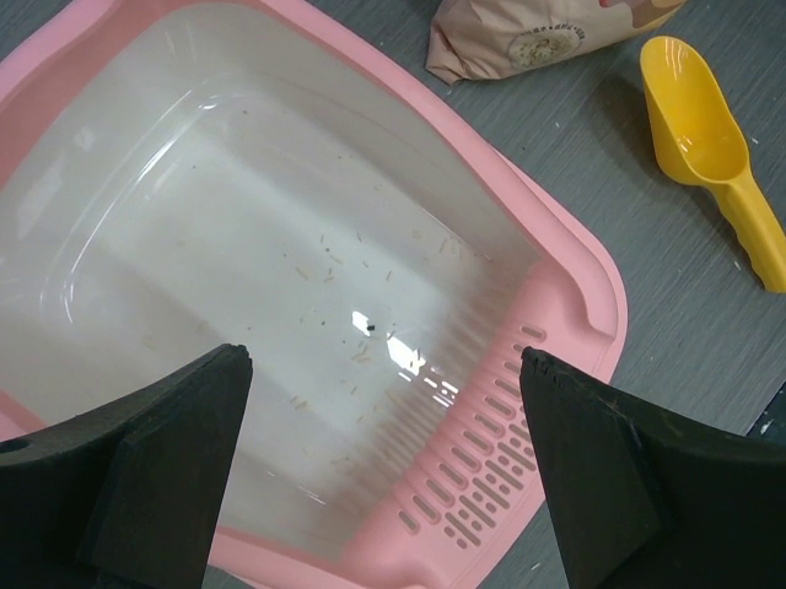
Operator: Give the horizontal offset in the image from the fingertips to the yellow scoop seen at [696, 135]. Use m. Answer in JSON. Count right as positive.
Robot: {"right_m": 0.246}
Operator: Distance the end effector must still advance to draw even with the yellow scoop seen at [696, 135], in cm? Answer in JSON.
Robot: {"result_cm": 25.7}
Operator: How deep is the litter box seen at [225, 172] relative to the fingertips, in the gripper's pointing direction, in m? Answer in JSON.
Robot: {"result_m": 0.215}
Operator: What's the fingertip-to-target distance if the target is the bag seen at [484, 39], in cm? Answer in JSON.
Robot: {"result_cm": 27.3}
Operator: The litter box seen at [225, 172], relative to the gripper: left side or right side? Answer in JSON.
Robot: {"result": "left"}
